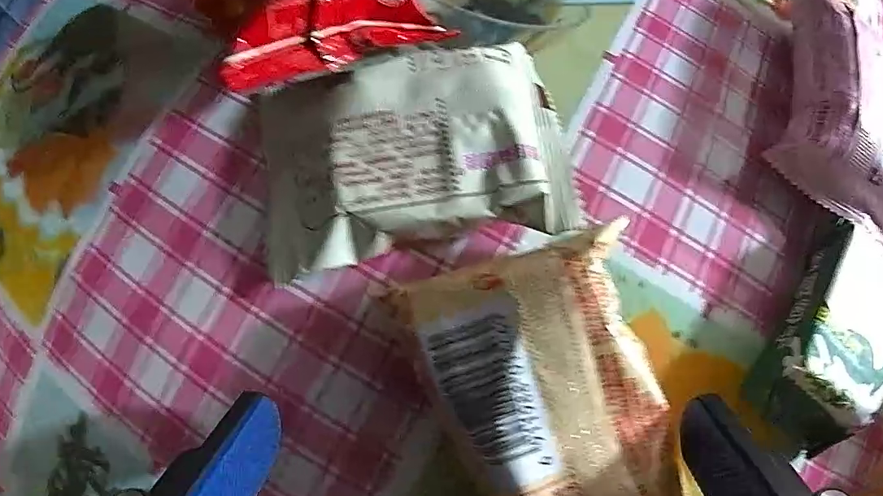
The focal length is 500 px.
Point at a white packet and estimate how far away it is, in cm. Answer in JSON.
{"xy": [406, 154], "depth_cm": 12.6}
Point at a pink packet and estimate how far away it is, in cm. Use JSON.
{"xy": [837, 112], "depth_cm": 12.9}
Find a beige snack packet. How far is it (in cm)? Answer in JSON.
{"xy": [561, 430], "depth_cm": 9.6}
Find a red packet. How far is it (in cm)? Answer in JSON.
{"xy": [307, 0], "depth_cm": 11.0}
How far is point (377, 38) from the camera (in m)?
0.130
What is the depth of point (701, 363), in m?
0.138
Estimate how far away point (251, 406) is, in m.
0.098
